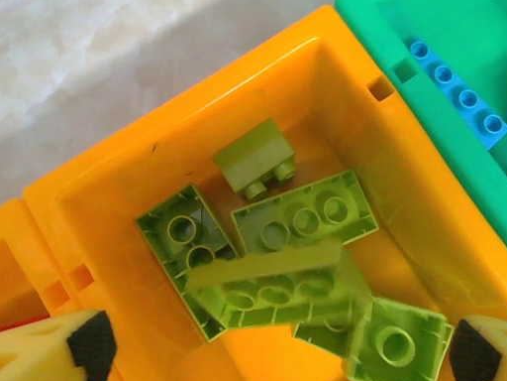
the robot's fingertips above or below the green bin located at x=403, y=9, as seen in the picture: below
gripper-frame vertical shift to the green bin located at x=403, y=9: 7 cm up
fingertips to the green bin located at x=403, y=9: 12 cm
